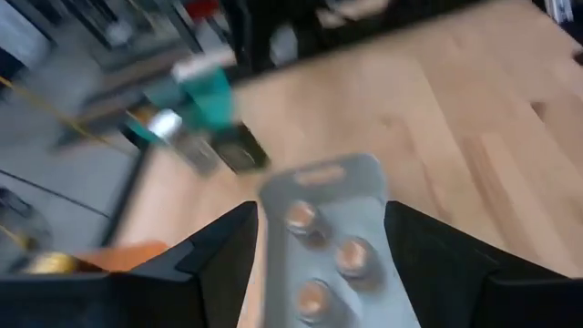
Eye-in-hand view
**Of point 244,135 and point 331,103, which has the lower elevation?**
point 331,103

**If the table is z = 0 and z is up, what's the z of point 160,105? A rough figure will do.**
about 80 millimeters

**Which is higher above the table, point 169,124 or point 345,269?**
point 169,124

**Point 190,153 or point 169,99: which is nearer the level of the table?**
point 190,153

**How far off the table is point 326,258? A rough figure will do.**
about 0 millimeters

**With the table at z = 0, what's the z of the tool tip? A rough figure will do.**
about 227 millimeters

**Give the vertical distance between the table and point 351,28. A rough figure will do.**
about 18 millimeters

